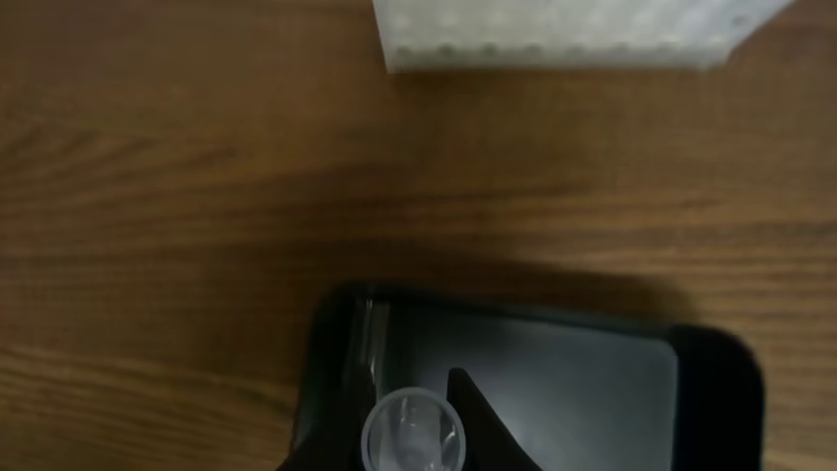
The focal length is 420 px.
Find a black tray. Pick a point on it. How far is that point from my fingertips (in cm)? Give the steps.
Where the fingertips would meet: at (411, 393), depth ≈ 9.7 cm
Black tray: at (625, 394), depth ≈ 20.8 cm
Forward = object depth − fingertip depth = 20.8 − 9.7 = 11.1 cm
Right of the fingertips ≈ 10.6 cm
Down from the fingertips ≈ 4.2 cm
Straight-line distance = √(forward² + right² + down²) = √(11.1² + 10.6² + 4.2²) = 15.9 cm
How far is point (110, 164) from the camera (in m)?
0.241
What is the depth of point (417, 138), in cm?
23.5
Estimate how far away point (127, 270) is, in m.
0.232
